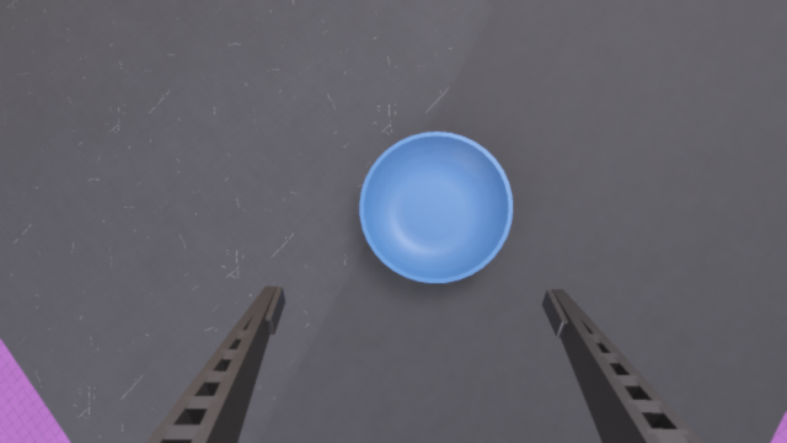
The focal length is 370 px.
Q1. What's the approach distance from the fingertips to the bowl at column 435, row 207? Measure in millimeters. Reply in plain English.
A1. The fingertips would draw level with the bowl at column 435, row 207 after a forward move of 138mm.

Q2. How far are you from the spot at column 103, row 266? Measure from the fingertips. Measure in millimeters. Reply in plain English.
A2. The gap from the gripper tips to the spot at column 103, row 266 is around 310mm.

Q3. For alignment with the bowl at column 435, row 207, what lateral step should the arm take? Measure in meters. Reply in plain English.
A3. The lateral shift required before the jaws line up with the bowl at column 435, row 207 is 0.024m to the right.

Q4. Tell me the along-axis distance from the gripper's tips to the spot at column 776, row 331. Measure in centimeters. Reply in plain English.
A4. In the gripper's forward direction, the gap from the tips to the spot at column 776, row 331 measures 6.5cm.

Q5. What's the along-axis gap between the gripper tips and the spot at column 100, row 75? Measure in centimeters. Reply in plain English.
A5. The fingertips would draw level with the spot at column 100, row 75 after a forward move of 24.7cm.

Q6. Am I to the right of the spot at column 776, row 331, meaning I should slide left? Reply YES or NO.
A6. NO

